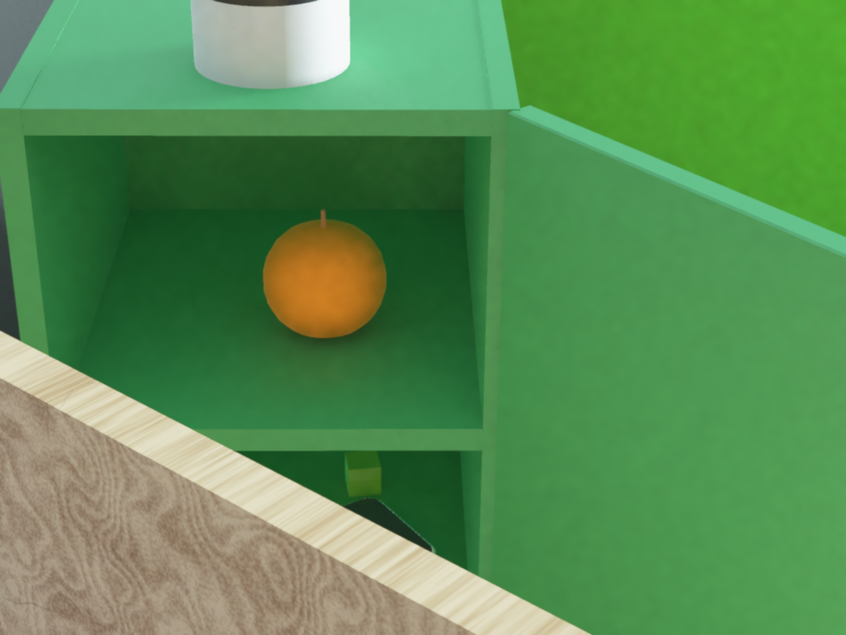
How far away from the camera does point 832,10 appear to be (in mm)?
1472

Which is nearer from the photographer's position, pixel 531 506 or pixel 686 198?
pixel 686 198

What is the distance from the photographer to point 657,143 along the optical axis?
164.9cm

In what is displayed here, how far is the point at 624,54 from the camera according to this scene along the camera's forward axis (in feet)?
5.366

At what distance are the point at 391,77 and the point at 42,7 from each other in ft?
2.268

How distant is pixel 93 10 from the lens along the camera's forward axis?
0.888m

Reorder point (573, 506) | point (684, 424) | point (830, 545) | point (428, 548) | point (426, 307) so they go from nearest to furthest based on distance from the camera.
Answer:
point (830, 545), point (684, 424), point (573, 506), point (426, 307), point (428, 548)

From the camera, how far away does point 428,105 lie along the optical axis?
0.772 meters

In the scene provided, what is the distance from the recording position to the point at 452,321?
95.0 centimetres

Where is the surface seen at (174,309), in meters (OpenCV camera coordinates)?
(-0.142, -0.005, 0.960)

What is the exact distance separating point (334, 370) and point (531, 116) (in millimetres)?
208

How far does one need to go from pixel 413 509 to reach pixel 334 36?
15.39 inches

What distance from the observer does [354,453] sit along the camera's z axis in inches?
43.51

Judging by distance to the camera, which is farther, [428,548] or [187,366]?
[428,548]

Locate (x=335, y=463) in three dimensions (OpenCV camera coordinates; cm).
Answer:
(-5.9, 9.9, 113.3)

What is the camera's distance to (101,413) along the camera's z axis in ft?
1.788

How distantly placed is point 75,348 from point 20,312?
0.082m

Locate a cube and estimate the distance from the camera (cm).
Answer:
[362, 473], 109.1 cm
